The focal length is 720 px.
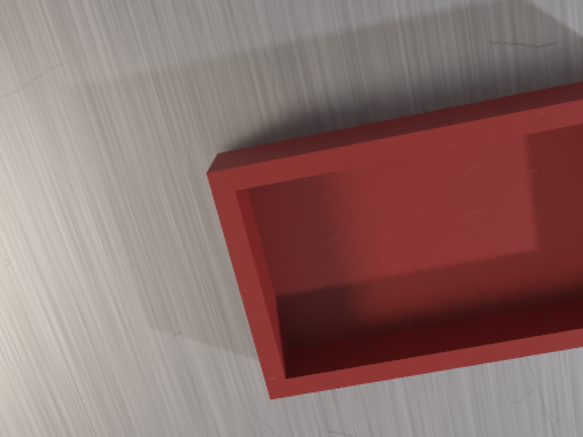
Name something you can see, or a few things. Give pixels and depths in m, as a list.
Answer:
- tray (452,235): 0.258 m

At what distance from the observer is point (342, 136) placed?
23.9 centimetres

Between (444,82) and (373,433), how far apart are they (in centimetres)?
14.5

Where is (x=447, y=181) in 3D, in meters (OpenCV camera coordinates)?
(0.054, -0.013, 0.251)

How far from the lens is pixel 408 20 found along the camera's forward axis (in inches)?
9.27

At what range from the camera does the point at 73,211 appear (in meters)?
0.267

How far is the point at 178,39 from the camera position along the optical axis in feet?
0.795

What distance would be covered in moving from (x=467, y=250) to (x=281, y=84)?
0.089 meters

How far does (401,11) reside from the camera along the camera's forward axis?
0.769ft

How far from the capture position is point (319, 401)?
0.950ft

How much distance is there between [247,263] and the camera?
24.4cm

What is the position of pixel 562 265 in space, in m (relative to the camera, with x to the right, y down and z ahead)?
(0.099, 0.017, 0.259)

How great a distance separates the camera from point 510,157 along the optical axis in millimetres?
246
